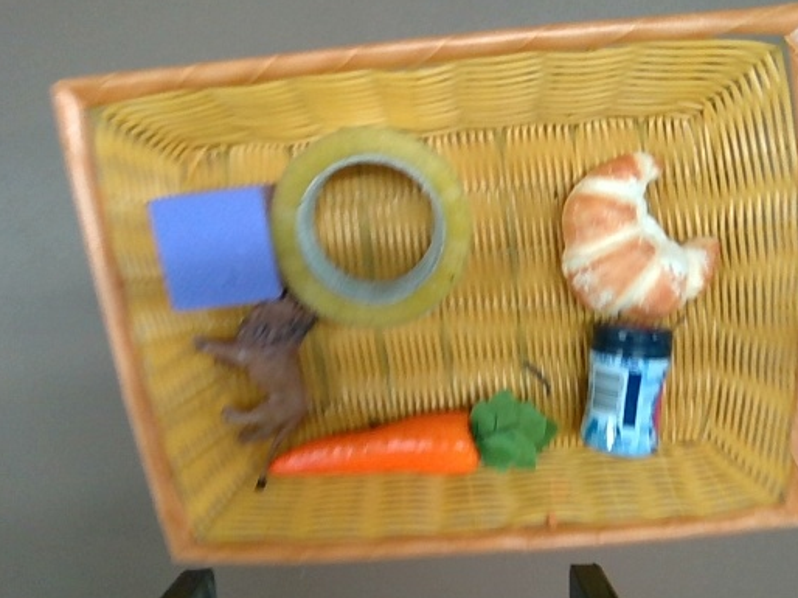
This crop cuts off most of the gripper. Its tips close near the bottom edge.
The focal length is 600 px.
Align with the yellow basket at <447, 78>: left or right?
Going by the photo, right.
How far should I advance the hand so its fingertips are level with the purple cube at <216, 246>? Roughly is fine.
17 centimetres forward.
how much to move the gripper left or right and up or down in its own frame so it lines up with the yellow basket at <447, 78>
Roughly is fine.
It's 2 centimetres to the right and 19 centimetres up.
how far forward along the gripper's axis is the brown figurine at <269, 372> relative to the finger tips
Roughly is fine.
Around 22 centimetres to go.
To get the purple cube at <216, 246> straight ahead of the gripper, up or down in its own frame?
For pointing at the purple cube at <216, 246>, the required vertical shift in gripper coordinates is up.
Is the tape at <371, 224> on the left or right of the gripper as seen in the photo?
Should be left.
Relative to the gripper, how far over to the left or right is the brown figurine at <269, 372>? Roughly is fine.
Around 9 centimetres to the left.
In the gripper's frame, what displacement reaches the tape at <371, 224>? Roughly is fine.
Measured from the fingertips in the end effector's frame, the tape at <371, 224> lies 3 centimetres to the left, 12 centimetres up and 23 centimetres forward.
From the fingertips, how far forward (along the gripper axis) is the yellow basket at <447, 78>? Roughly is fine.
About 18 centimetres.
